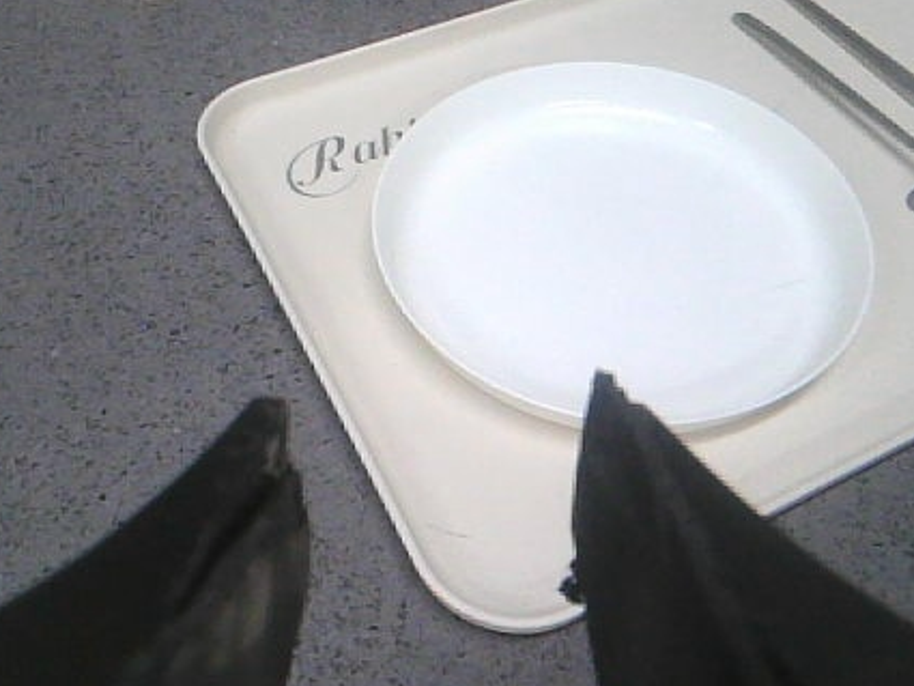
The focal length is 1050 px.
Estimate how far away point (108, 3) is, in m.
0.515
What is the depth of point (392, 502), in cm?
32.2
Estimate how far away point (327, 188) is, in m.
0.425
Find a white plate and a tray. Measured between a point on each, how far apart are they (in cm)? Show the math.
White plate: at (586, 216), depth ≈ 41.6 cm
Tray: at (472, 474), depth ≈ 33.8 cm
Offset in the image plane ≈ 9.6 cm
Depth offset = 41.6 − 33.8 = 7.8 cm
Straight-line distance = √(offset in the image plane² + depth offset²) = √(9.6² + 7.8²) = 12.4 cm
